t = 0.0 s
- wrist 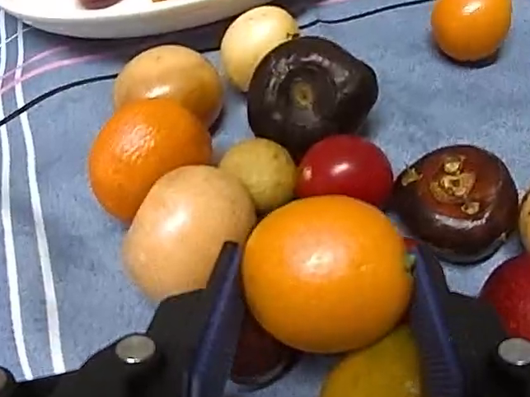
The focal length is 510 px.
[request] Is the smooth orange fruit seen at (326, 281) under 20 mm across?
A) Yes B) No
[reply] B) No
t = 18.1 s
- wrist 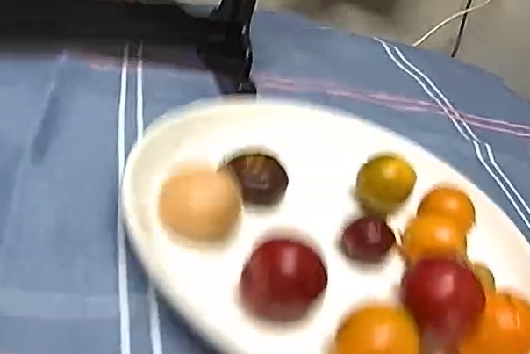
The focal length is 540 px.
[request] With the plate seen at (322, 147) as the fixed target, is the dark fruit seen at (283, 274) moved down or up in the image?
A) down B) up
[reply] B) up
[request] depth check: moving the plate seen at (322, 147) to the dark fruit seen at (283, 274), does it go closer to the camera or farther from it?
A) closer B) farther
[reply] A) closer
